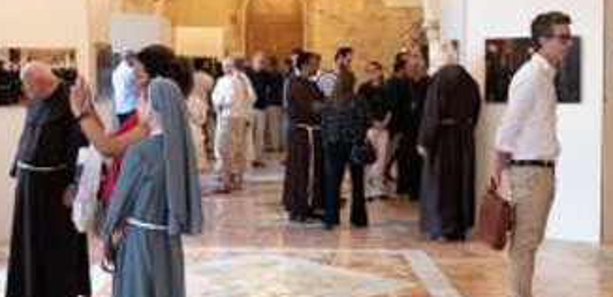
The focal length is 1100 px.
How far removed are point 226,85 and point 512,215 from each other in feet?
24.1

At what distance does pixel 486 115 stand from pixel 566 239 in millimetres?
1255

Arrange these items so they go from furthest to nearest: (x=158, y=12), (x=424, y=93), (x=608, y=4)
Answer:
(x=158, y=12) → (x=424, y=93) → (x=608, y=4)

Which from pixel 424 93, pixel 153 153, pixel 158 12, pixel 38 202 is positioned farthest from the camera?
pixel 158 12

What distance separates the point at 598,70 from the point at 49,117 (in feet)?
16.7

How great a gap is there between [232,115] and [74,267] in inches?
255

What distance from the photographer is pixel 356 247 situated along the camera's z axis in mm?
9154

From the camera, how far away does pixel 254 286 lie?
24.7 feet

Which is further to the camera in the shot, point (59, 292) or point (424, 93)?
point (424, 93)

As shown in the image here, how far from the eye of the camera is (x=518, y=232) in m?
6.17

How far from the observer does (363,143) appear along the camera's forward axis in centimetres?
984

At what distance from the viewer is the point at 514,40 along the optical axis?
9683mm

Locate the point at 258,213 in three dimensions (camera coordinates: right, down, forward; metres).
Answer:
(-0.49, 0.66, 11.16)

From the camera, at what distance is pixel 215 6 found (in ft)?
78.7

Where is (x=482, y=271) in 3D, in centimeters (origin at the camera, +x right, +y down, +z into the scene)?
(125, 89, 814)

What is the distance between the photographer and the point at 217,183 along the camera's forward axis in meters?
13.7

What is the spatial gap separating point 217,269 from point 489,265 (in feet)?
6.62

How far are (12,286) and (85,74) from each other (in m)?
3.10

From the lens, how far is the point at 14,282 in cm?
648

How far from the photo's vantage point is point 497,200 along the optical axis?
607 cm

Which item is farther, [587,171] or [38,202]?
[587,171]

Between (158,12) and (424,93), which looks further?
(158,12)

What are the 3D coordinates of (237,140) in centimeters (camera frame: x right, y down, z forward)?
(-82, -10, 1318)
